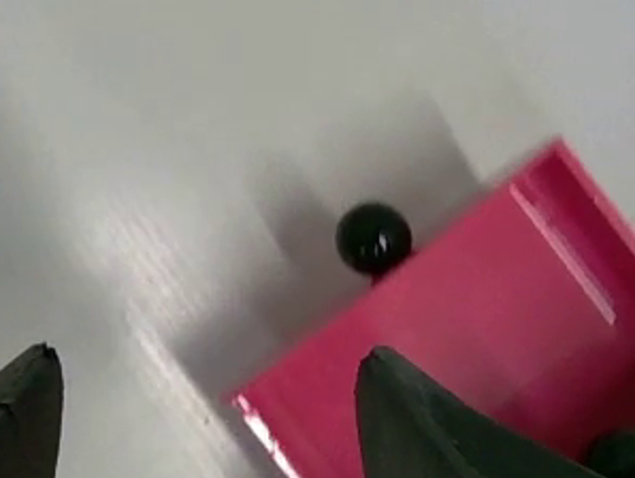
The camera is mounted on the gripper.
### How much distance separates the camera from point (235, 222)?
About 40.3 centimetres

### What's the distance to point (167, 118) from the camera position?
About 39.5 centimetres

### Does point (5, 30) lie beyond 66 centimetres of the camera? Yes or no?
No

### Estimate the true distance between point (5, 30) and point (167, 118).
About 8.4 centimetres

